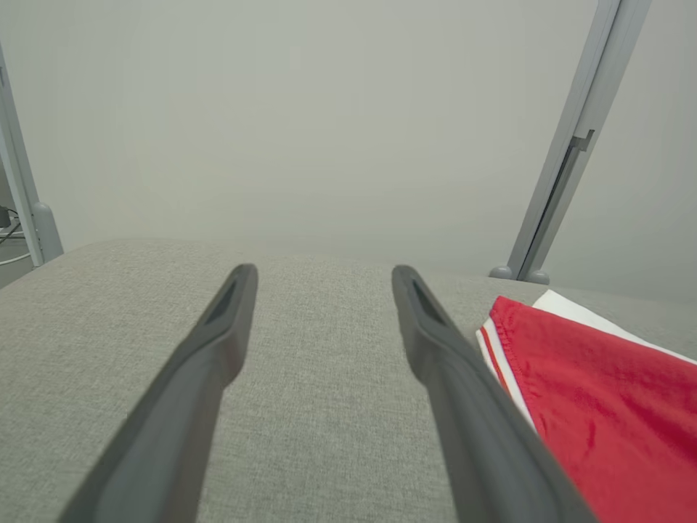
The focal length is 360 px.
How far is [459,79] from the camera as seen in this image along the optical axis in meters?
0.545

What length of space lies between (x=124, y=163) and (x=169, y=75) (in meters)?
0.201

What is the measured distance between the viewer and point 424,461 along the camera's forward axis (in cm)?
19.7

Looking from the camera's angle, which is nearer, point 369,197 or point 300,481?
point 300,481

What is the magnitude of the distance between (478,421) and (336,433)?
164 mm

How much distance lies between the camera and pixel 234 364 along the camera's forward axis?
85 millimetres

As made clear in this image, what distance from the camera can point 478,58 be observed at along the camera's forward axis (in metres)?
0.528

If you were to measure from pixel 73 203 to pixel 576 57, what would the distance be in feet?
3.129

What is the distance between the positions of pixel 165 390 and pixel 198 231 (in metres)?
0.714

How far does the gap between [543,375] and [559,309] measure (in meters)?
0.092

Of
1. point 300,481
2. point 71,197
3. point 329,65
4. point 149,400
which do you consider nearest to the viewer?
point 149,400

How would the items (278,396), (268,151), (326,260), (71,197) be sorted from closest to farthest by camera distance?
1. (278,396)
2. (326,260)
3. (268,151)
4. (71,197)

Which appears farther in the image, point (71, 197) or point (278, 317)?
point (71, 197)

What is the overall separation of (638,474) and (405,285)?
0.675ft

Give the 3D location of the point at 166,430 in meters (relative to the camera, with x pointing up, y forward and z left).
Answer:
(-0.029, 0.061, 0.032)

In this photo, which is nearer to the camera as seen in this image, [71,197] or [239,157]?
[239,157]

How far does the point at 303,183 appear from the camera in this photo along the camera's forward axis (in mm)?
651

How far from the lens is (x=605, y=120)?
55.3cm

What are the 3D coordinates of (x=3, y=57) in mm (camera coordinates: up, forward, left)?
(366, 575, 616)

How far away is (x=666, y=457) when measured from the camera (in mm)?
200

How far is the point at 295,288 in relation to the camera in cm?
33.9

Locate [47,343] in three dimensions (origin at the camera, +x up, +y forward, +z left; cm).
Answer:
(-6.0, 24.7, 21.9)

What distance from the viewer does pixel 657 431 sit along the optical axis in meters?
0.213
